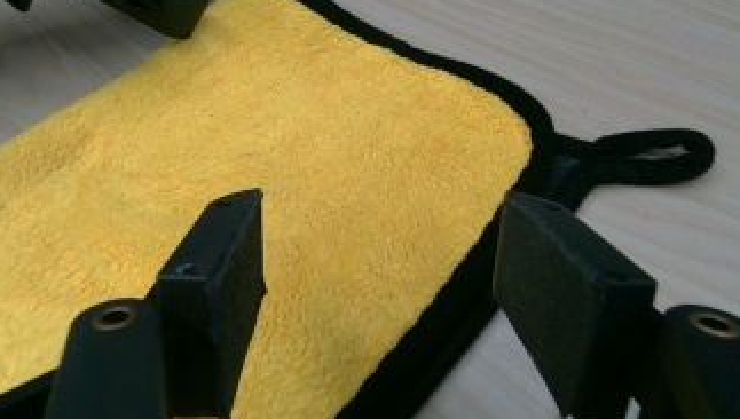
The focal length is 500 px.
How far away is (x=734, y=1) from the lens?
260 mm

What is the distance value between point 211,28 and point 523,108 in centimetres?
14.7

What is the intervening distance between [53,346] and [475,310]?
0.134 m

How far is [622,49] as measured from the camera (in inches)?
9.47

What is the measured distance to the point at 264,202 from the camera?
0.600 feet

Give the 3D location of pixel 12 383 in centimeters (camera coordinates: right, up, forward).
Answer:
(-10.9, -5.3, 14.4)

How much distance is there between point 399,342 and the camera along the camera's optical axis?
0.152m

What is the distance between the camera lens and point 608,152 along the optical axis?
19.5cm

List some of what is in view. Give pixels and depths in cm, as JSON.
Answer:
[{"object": "towel", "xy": [305, 122], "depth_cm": 20.5}]

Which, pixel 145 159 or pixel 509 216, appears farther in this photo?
pixel 145 159

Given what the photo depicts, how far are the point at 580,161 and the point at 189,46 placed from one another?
6.99 inches

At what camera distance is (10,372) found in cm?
14.6

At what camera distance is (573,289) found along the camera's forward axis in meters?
0.077

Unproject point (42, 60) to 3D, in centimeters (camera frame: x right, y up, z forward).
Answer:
(-17.0, 7.7, 24.1)

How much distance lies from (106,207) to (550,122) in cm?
17.5

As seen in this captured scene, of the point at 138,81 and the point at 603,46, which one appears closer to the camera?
the point at 138,81

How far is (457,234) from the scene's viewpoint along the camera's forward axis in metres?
0.172

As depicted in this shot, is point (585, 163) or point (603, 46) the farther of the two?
point (603, 46)
